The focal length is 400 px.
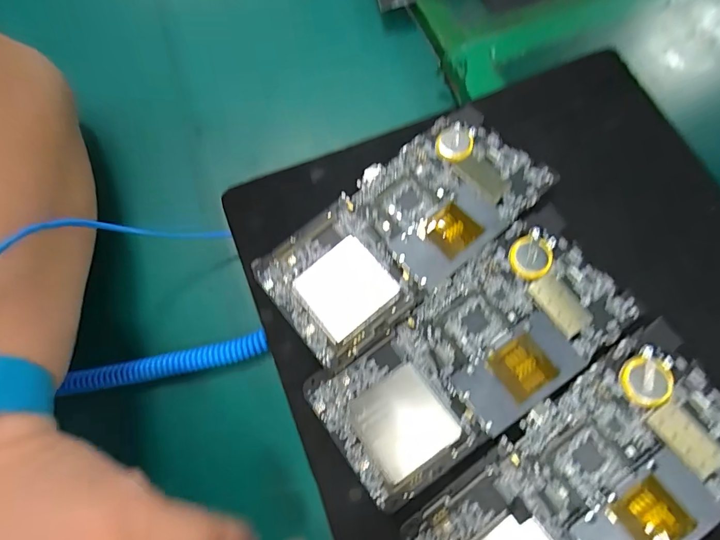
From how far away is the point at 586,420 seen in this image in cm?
18.2

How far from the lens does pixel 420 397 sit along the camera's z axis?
193mm

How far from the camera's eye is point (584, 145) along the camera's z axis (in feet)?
0.728

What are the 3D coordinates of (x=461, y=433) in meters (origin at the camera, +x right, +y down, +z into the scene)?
(0.048, 0.077, 0.189)

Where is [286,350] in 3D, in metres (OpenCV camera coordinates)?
(-0.038, 0.042, 0.208)

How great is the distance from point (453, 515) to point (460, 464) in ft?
0.072

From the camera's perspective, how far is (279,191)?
22.8 centimetres

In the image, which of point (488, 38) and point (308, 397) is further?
point (488, 38)

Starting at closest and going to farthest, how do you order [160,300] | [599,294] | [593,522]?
[593,522]
[599,294]
[160,300]

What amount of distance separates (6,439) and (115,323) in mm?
123

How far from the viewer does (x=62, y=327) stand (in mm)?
178

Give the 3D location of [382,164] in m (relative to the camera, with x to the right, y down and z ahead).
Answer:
(0.013, -0.059, 0.225)

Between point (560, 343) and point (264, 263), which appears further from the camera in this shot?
point (264, 263)

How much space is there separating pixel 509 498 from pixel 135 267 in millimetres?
232

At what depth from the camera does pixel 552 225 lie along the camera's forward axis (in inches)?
8.05

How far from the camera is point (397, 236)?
20.9 centimetres

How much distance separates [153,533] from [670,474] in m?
0.200

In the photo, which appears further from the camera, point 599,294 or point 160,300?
point 160,300

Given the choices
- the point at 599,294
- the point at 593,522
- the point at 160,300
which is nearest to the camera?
the point at 593,522

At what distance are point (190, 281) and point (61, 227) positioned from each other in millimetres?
83

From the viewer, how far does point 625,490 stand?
0.172 meters

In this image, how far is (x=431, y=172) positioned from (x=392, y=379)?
11.3 cm

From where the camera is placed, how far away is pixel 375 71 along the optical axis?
519 millimetres
